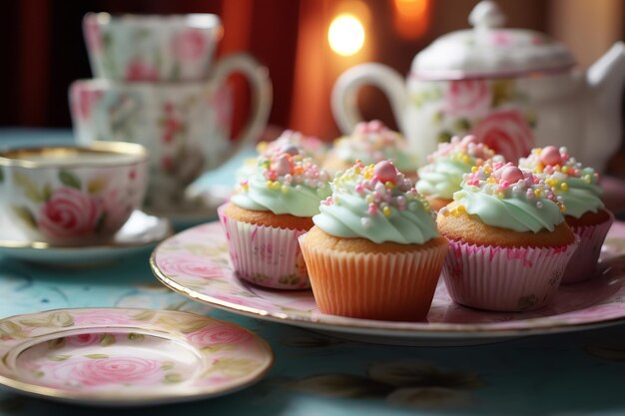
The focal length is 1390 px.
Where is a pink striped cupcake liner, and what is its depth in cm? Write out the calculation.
Position in the image: (504, 275)
Opposite edges: (443, 277), (563, 272)
Size in the image = sqrt((563 - 443)^2 + (277 - 272)^2) = 120 px
True size ≈ 5.7 cm
Depth = focal length * true size / size in the image = 1390 * 5.7 / 120 = 66.0 cm
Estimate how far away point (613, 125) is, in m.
0.853
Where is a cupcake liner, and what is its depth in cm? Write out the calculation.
Position in the image: (374, 281)
Opposite edges: (311, 279), (435, 284)
Size in the image = sqrt((435 - 311)^2 + (284 - 279)^2) = 124 px
True size ≈ 5.8 cm
Depth = focal length * true size / size in the image = 1390 * 5.8 / 124 = 65.0 cm
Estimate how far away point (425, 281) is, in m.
0.643
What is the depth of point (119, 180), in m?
0.769
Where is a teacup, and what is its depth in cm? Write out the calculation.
Position in the image: (172, 124)
Opposite edges: (74, 128), (268, 116)
Size in the image = sqrt((268 - 74)^2 + (128 - 116)^2) = 194 px
True size ≈ 12.4 cm
Depth = focal length * true size / size in the image = 1390 * 12.4 / 194 = 88.8 cm
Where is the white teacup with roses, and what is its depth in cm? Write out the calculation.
Position in the image: (151, 46)
Opposite edges: (87, 46), (216, 45)
Size in the image = sqrt((216 - 87)^2 + (46 - 45)^2) = 129 px
True size ≈ 8.2 cm
Depth = focal length * true size / size in the image = 1390 * 8.2 / 129 = 88.4 cm
